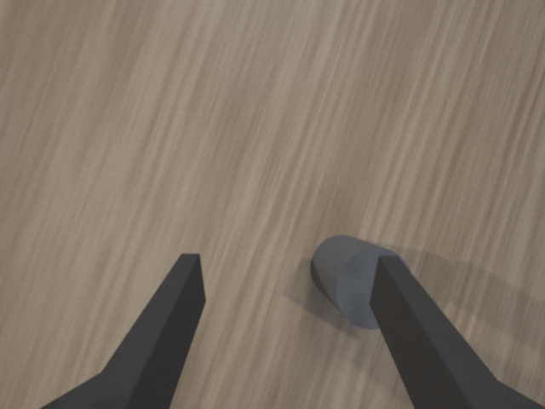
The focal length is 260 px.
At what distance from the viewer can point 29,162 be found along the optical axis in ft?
0.375

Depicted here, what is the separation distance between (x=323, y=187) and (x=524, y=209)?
134 millimetres

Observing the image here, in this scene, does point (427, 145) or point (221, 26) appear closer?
point (221, 26)

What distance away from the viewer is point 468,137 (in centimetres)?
15.2

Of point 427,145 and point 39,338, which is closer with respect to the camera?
point 39,338

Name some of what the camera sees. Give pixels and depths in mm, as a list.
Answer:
- cylinder (348, 276): 106 mm

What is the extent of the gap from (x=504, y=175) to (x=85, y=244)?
9.29 inches

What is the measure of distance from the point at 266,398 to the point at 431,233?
131mm

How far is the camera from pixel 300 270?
13.8cm

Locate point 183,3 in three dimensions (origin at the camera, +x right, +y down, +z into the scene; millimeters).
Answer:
(-43, -96, 123)

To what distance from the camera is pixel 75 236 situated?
11.8cm

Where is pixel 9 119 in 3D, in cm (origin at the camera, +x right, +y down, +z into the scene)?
(-11.5, -3.7, 11.2)

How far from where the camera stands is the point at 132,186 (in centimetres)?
12.2

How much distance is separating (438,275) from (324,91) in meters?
0.125

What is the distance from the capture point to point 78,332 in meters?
0.120

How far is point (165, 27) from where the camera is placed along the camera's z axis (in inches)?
4.79

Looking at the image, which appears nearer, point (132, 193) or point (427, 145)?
point (132, 193)

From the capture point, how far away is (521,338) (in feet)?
0.541
